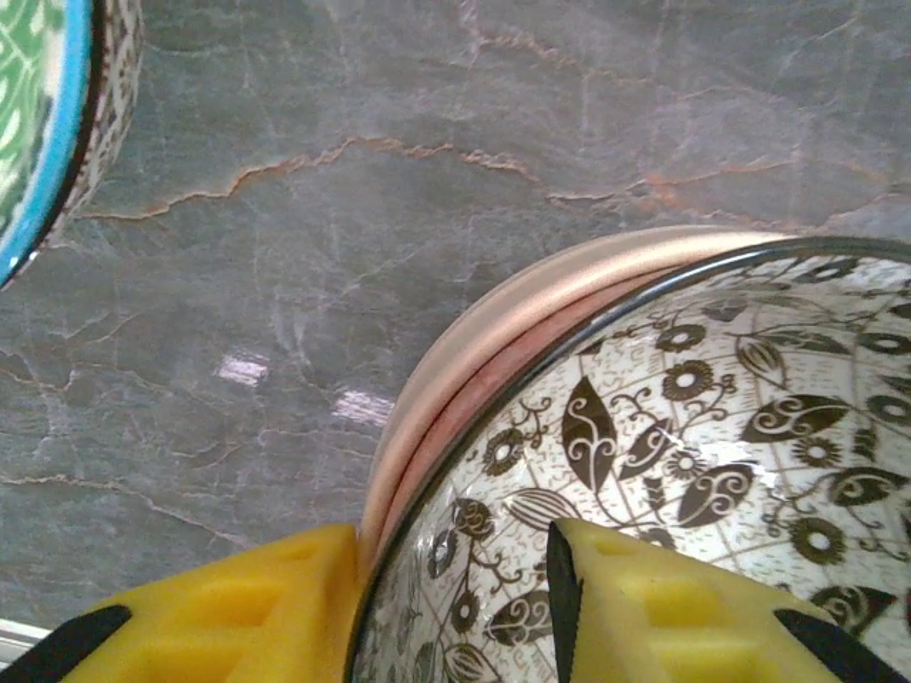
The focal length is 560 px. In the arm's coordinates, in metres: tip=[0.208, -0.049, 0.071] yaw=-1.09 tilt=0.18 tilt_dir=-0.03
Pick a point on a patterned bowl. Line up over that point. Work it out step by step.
Patterned bowl: pixel (719, 419)
Going straight down, the gripper lands at: (437, 400)
Gap right in the image ≈ 0.060 m
Gap up in the image ≈ 0.008 m (measured in the arm's xy plane; from this camera angle, the point appears below the landing spot)
Image right, in the arm's axes = (cos(yaw), sin(yaw)) = (cos(-1.09), sin(-1.09)) = (0.462, -0.887)
Image up, in the arm's axes = (-sin(yaw), cos(yaw)) = (0.887, 0.462)
Move = gap right * image right + gap up * image up = 0.060 * (0.462, -0.887) + 0.008 * (0.887, 0.462) = (0.035, -0.050) m
New position = tip + move = (0.208, -0.049) + (0.035, -0.050) = (0.243, -0.099) m
Length of the move = sqrt(0.035^2 + (-0.050)^2) = 0.061 m
Already lined up (within 0.02 m)? 0.061 >= 0.02, so no
